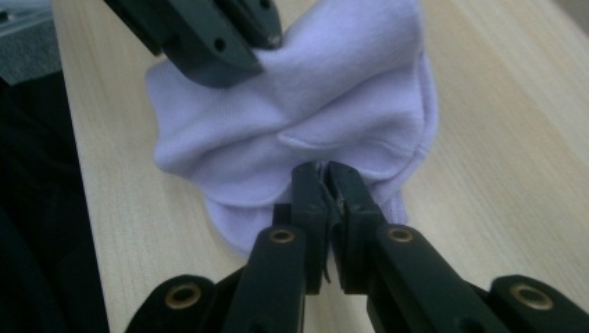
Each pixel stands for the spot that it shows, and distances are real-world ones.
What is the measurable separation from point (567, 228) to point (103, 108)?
0.199 m

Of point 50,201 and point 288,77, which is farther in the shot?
point 50,201

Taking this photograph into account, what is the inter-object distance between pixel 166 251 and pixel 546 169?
155mm

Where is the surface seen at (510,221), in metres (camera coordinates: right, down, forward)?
(0.084, 0.021, 0.115)

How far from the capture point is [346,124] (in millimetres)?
87

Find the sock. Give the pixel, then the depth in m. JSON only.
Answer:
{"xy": [306, 117], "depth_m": 0.085}

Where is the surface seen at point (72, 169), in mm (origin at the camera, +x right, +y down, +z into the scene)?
(-165, 2, 224)

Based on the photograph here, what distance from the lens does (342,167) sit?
0.087m

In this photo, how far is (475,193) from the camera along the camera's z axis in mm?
119

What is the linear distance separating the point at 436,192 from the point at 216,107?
92mm

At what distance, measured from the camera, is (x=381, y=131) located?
86 mm

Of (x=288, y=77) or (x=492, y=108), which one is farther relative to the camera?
(x=492, y=108)

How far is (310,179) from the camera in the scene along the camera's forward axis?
8.1 centimetres

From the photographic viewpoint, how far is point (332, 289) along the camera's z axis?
11.1 cm

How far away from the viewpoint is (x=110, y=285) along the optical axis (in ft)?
0.375

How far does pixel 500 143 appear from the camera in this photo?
0.410 feet

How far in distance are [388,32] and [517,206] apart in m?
0.093

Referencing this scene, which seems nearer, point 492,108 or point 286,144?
point 286,144
